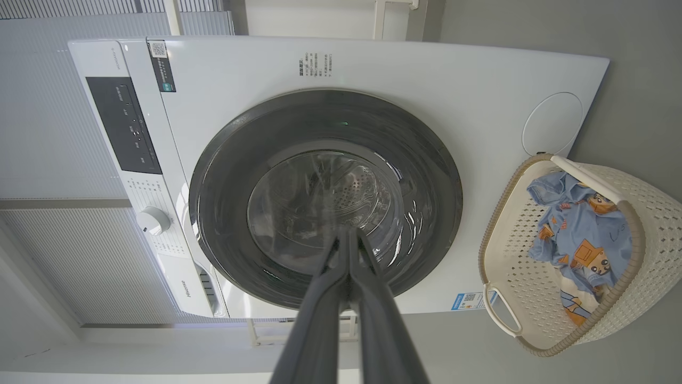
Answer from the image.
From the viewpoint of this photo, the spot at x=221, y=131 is 360 millimetres away.
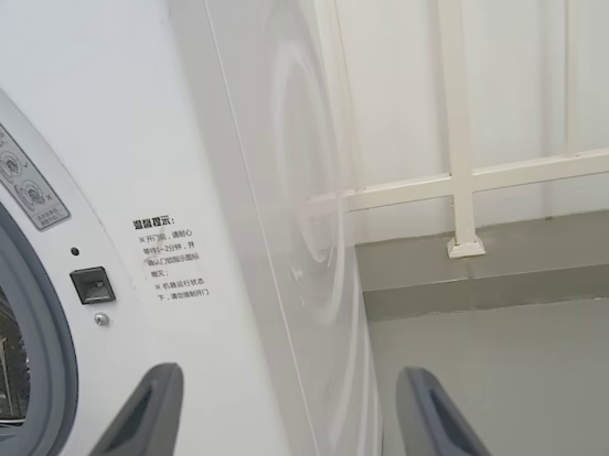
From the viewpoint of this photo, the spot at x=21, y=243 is 306 millimetres away.
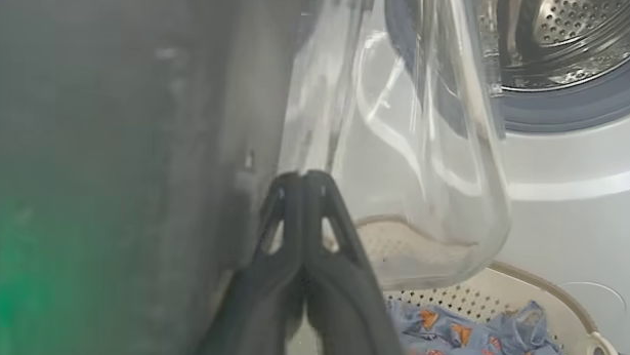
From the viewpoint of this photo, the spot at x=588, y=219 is 566 millimetres away.
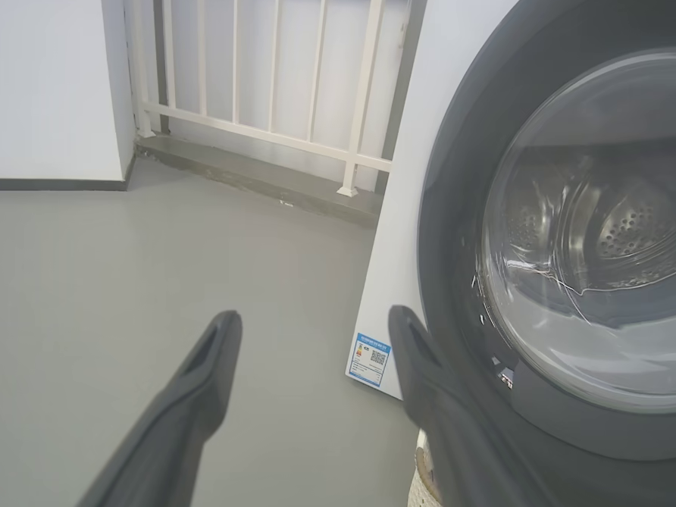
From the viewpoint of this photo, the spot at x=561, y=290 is 532 millimetres away.
